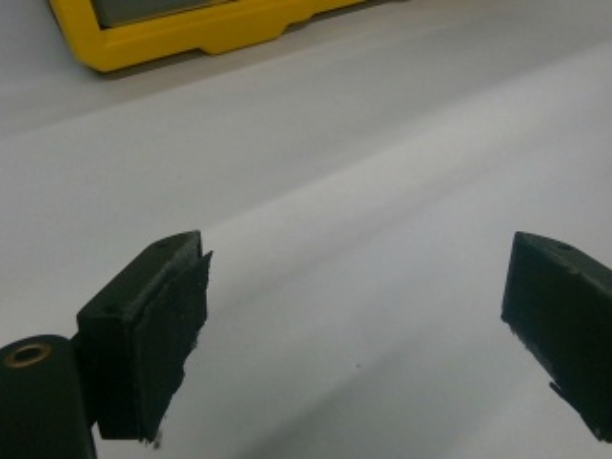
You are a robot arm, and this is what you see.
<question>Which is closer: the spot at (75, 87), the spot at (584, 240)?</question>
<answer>spot at (584, 240)</answer>
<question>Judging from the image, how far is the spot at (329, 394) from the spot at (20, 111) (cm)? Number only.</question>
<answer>23.2</answer>
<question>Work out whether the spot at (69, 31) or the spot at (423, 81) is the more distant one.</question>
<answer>spot at (423, 81)</answer>
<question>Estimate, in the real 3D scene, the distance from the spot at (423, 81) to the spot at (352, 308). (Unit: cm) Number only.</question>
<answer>18.0</answer>
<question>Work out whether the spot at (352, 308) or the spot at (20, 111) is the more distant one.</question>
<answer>spot at (20, 111)</answer>
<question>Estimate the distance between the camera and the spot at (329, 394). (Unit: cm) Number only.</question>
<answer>16.0</answer>
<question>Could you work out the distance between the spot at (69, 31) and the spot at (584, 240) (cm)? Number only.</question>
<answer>29.6</answer>
